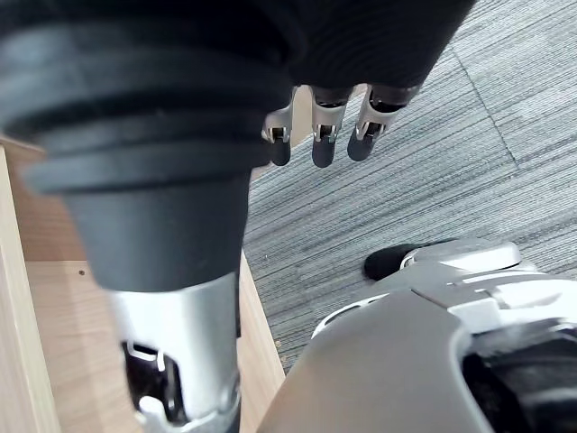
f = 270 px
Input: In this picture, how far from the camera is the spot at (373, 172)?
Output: about 58.9cm
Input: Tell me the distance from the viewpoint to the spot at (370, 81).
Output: about 8.6cm
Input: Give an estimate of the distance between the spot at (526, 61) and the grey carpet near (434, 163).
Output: about 25.2cm
